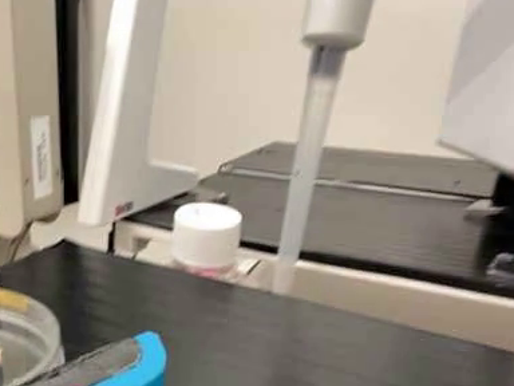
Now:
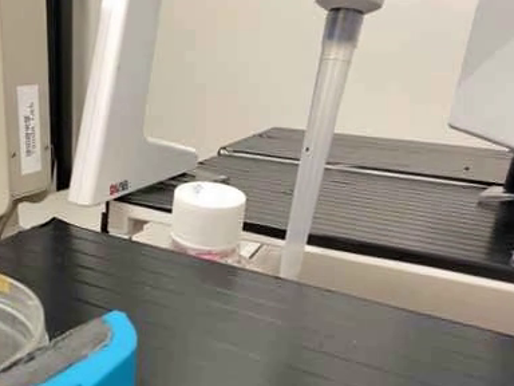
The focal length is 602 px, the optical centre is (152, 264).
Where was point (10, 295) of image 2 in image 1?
[28, 313]
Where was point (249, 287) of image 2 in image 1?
[246, 302]
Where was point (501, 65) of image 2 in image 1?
[482, 87]
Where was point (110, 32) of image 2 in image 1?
[115, 67]
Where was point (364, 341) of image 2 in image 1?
[349, 350]
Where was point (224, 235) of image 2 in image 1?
[221, 252]
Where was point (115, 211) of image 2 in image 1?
[121, 230]
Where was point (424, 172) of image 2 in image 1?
[415, 186]
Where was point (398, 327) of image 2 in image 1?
[380, 338]
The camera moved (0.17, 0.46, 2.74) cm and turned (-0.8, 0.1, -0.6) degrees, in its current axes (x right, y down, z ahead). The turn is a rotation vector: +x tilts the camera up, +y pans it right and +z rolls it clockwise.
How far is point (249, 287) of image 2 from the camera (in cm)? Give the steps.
Match in image 1: (246, 302)
Lens distortion: small
Corrected for the turn = (246, 302) rotated by (0.8, -0.1, 0.6) degrees = (244, 295)
Shift in y = 295 - 287 = 8 px, too small to triangulate
Estimated depth ≈ 28.9 cm
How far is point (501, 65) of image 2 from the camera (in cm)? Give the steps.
Match in image 1: (482, 87)
Lens distortion: small
Corrected for the turn = (482, 87) rotated by (0.8, -0.1, 0.6) degrees = (484, 81)
Shift in x = 484 - 501 = -17 px
Pixels from centre = 484 - 152 = 332 px
Depth = (focal length * move right - pixels from centre * move ahead) / shift = (602 * 0.17 - 332 * 2.74) / (-17) = (102.34 - 909.68) / (-17) = -807.34 / (-17) = 47.5 cm
